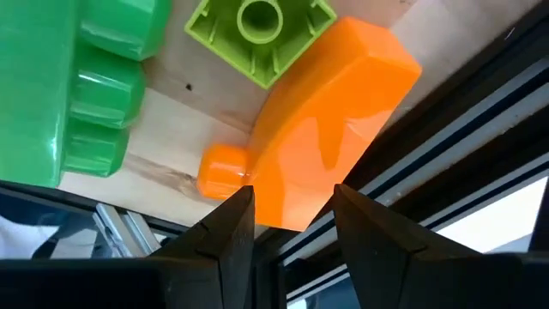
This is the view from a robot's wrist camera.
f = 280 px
How far away does the orange curved plastic block near [338, 93] sit from the point where this was shot?
0.090 m
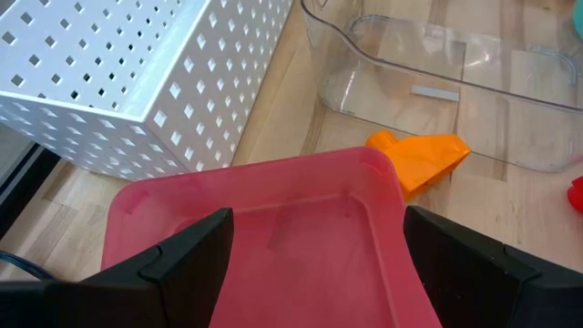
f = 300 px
How far away does the pink tray near [321, 273] sit from the point where this was shot?
0.224 m
